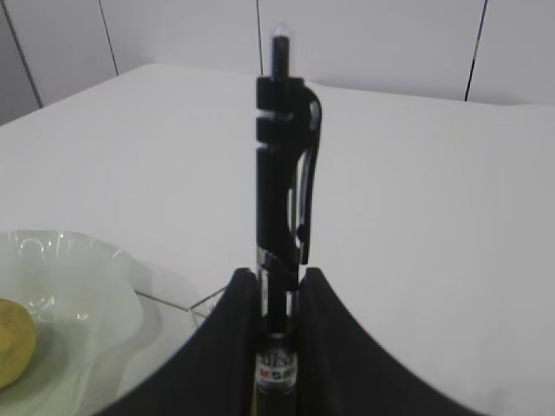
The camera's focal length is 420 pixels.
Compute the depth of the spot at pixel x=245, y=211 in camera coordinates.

48.3 cm

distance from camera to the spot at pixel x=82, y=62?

114.5 cm

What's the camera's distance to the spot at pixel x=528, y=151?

56.7 cm

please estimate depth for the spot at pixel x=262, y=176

10.1 cm

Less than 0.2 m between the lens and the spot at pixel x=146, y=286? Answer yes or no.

no

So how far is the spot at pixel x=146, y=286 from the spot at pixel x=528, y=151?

50.3 cm

